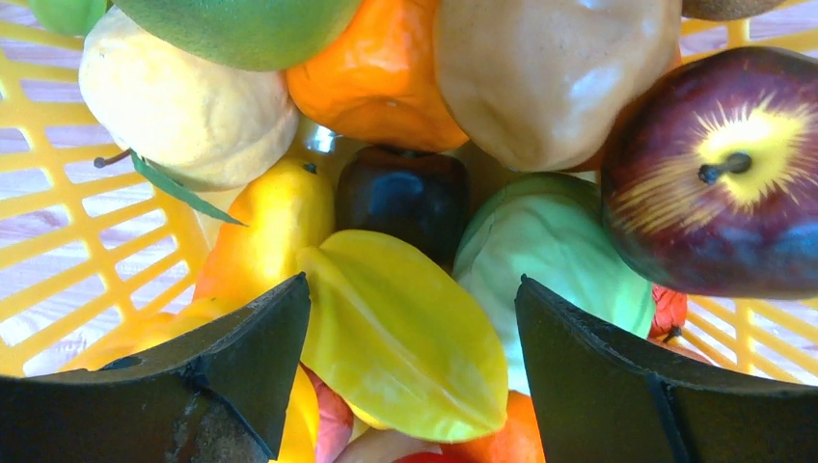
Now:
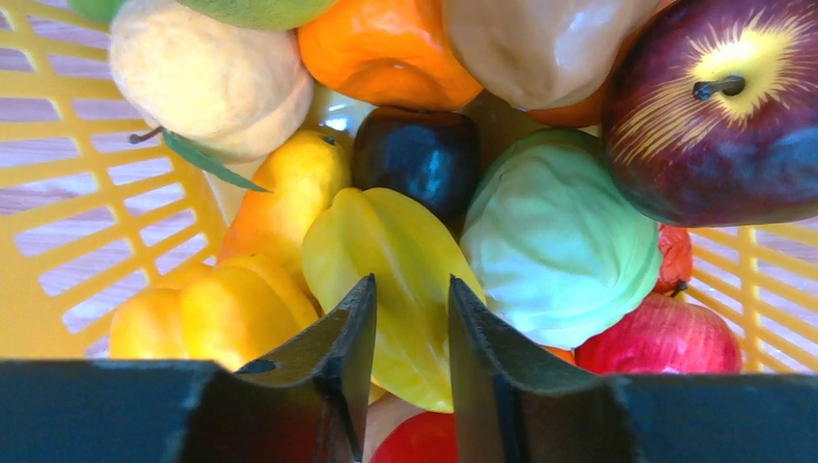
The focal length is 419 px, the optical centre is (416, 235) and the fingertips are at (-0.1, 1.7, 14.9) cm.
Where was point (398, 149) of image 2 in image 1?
[385, 195]
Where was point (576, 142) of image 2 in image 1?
[570, 192]
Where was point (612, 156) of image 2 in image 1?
[610, 219]
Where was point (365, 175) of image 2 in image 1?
[349, 213]
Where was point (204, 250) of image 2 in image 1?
[184, 279]
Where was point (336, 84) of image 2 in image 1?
[324, 119]
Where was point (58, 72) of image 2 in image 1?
[30, 98]
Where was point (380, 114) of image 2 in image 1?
[368, 157]
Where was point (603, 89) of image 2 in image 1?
[603, 150]
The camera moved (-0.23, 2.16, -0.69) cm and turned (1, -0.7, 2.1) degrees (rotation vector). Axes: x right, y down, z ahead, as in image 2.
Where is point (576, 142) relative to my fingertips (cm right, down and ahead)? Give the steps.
Same point in image 1: (570, 192)
Lens distortion: small
With the camera's turn undone = (570, 192) rotated by (-1, 0.7, -2.1) degrees = (574, 193)
Parallax in y = 193 - 142 = 51 px
Pixels from centre = 193 - 235 = -42 px
Depth = (focal length * move down - pixels from centre * move ahead) / parallax = (419 * 2.16 - (-42) * (-0.69)) / 51 = (905.04 - 28.98) / 51 = 876.06 / 51 = 17.2 cm
Right of the camera = (x - centre x) * depth / focal length = (576 - 416) * 17.2 / 419 = 6.6 cm
Down from the camera = (y - centre y) * depth / focal length = (142 - 235) * 17.2 / 419 = -3.8 cm
Offset = (right, down, depth) - fingertips = (6.6, -3.8, 17.2) - (-0.1, 1.7, 14.9) = (6.7, -5.5, 2.3) cm
Between the fingers? no
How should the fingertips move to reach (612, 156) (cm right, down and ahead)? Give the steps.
Same point in image 1: (610, 219)
Lens distortion: small
With the camera's turn undone = (610, 219) rotated by (-1, 0.7, -2.1) degrees = (616, 219)
Parallax in y = 219 - 156 = 63 px
Pixels from centre = 219 - 235 = -16 px
Depth = (focal length * move down - pixels from centre * move ahead) / parallax = (419 * 2.16 - (-16) * (-0.69)) / 63 = (905.04 - 11.04) / 63 = 894 / 63 = 14.2 cm
Right of the camera = (x - centre x) * depth / focal length = (612 - 416) * 14.2 / 419 = 6.6 cm
Down from the camera = (y - centre y) * depth / focal length = (156 - 235) * 14.2 / 419 = -2.7 cm
Offset = (right, down, depth) - fingertips = (6.6, -2.7, 14.2) - (-0.1, 1.7, 14.9) = (6.7, -4.4, -0.7) cm
Between the fingers? no
